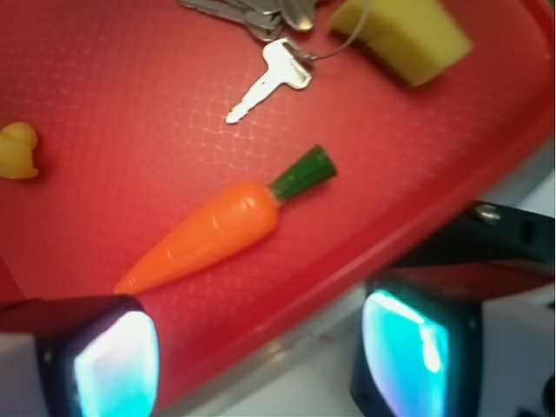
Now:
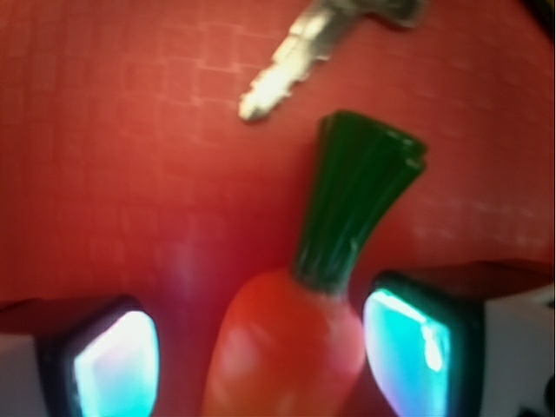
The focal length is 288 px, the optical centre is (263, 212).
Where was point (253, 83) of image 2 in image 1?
[233, 108]
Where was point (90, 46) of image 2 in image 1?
[165, 88]
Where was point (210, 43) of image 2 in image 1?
[217, 91]
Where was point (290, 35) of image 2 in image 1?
[250, 90]
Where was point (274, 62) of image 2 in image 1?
[242, 101]
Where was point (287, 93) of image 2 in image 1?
[247, 113]
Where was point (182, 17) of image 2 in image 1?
[206, 80]
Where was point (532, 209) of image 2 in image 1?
[370, 175]
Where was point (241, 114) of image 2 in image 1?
[226, 120]
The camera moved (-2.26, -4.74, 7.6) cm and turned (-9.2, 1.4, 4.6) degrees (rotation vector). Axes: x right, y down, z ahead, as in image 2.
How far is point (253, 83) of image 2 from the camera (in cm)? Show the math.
Match in image 1: (233, 108)
Lens distortion: small
Without the rotation = (233, 108) rotated by (9.2, -1.4, -4.6) degrees = (212, 55)
Shift in x = 212 - 253 = -41 px
Pixels from centre = 212 - 263 = -51 px
Depth = (focal length * move right - pixels from centre * move ahead) / shift = (288 * (-2.26) - (-51) * 7.6) / (-41) = (-650.88 - (-387.6)) / (-41) = -263.28 / (-41) = 6.4 cm
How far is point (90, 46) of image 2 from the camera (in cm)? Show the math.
Match in image 1: (165, 88)
Lens distortion: too large to triangulate
Estimated depth ~ 6.2 cm
